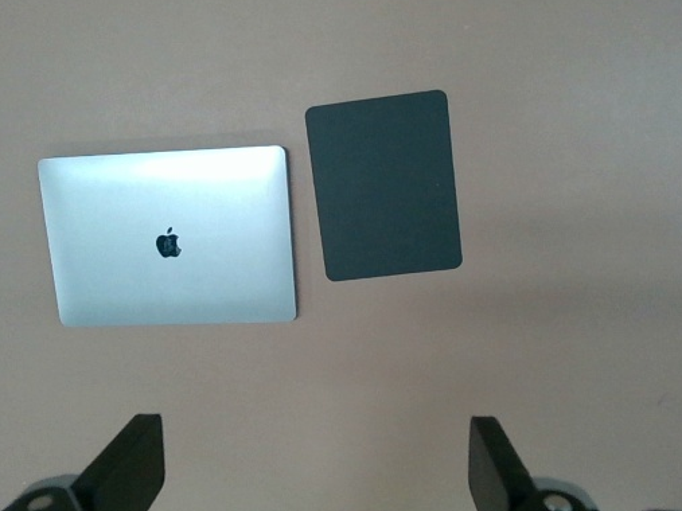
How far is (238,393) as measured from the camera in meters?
0.675

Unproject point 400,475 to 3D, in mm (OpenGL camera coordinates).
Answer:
(77, -286, -680)

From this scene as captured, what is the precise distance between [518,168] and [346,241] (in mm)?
218

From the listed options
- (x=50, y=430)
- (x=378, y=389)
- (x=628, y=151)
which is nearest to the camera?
(x=628, y=151)

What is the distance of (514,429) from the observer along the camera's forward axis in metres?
0.657

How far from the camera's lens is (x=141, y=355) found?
67.5 centimetres

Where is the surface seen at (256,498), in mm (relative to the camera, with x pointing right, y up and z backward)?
(-113, -325, -701)

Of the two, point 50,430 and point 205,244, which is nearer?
point 205,244

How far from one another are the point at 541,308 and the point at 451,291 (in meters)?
0.111

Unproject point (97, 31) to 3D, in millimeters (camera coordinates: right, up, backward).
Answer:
(-285, 262, -604)

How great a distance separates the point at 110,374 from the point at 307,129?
1.332 feet

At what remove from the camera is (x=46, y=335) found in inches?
26.76

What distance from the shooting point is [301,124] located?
1.987 feet

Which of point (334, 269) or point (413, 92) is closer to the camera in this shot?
point (413, 92)

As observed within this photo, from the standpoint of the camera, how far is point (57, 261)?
0.656 metres

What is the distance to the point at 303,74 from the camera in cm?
59.5

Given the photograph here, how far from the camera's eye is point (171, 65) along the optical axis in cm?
60.5

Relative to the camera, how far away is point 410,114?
59.3 cm

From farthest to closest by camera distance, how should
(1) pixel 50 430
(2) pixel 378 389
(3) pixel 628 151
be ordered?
(1) pixel 50 430
(2) pixel 378 389
(3) pixel 628 151

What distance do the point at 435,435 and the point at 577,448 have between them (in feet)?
0.593

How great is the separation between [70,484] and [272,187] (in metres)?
0.513

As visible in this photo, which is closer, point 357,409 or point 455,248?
point 455,248

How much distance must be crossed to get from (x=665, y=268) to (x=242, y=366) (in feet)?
1.730
